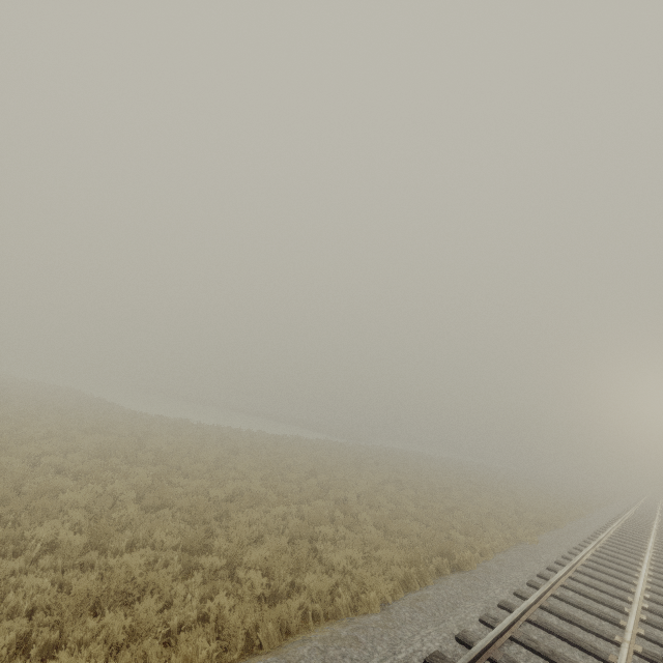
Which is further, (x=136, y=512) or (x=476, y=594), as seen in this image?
(x=136, y=512)

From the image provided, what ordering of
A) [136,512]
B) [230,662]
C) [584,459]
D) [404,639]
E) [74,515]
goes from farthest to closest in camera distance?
[584,459], [136,512], [74,515], [404,639], [230,662]

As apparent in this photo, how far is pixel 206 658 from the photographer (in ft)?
15.0

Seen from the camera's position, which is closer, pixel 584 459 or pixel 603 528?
pixel 603 528

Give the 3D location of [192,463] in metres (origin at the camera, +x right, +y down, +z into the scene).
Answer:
(-6.13, 5.81, 14.58)

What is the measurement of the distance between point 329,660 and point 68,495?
25.1 feet

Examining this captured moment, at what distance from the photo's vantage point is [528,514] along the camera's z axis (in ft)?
60.3

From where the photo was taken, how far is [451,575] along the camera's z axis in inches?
355

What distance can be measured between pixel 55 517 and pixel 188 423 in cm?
2120

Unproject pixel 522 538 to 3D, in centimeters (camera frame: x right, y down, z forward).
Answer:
(784, 848, 1360)

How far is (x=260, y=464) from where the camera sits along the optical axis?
740 inches

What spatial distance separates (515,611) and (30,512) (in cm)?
1084

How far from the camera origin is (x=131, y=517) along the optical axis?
8156mm

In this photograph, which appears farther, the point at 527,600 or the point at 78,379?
the point at 78,379

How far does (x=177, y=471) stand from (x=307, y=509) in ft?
18.7

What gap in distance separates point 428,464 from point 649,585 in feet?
85.9

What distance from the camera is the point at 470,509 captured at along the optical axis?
17.3 meters

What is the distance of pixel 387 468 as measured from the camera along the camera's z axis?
25.6m

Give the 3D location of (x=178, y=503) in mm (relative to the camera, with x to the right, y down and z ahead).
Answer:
(-4591, 5183, 9961)

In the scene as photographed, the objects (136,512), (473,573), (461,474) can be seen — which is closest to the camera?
(136,512)

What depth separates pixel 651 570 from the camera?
39.8 feet

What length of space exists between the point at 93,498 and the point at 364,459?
2123 centimetres
